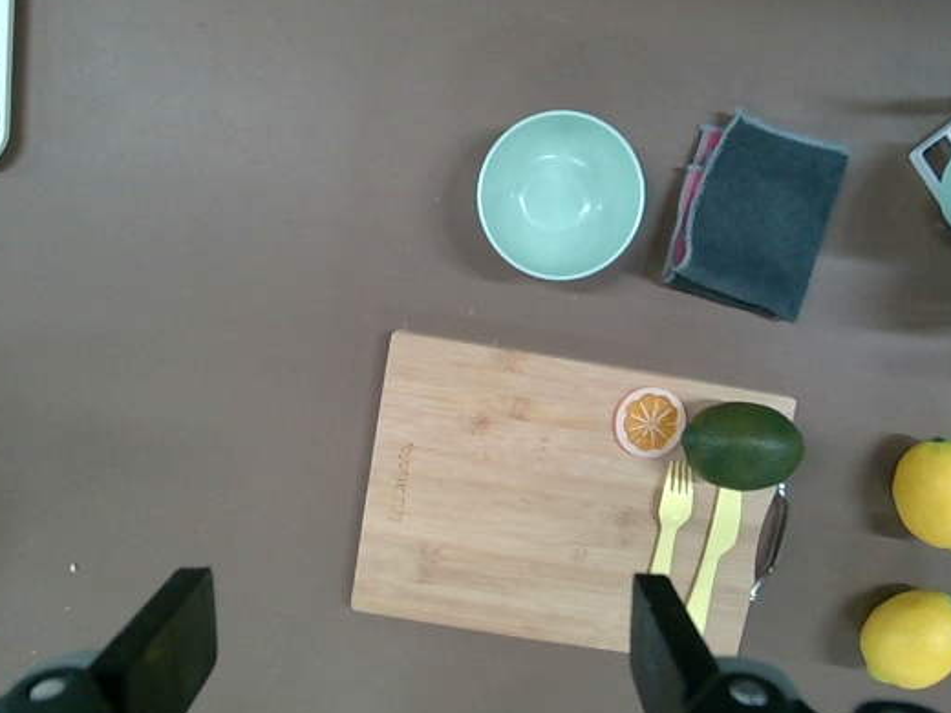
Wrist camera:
Relative to the gripper, the yellow fork at (677,501) is on the right.
The gap between the jaw tips and the orange slice is about 0.426 metres.
Seen from the camera, the cutting board at (511,521) lies at a depth of 0.579 metres.
The side offset from the fingertips to the cutting board at (511,521) works out to 0.043 metres right.
